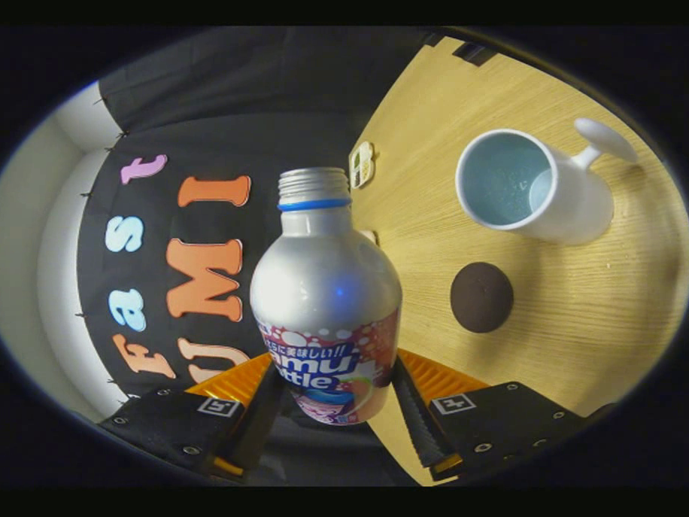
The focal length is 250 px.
As for the point at x=226, y=190 and the round dark brown coaster at x=481, y=296, the farther away is the point at x=226, y=190.
Along the optical axis, the point at x=184, y=190 is offset behind the silver metal bottle at x=324, y=287 by 62.5cm.
The silver metal bottle at x=324, y=287 lies at a distance from the small pale tag at x=362, y=163 of about 74.9cm.
The point at x=368, y=271 lies at roughly 8.6cm from the camera.
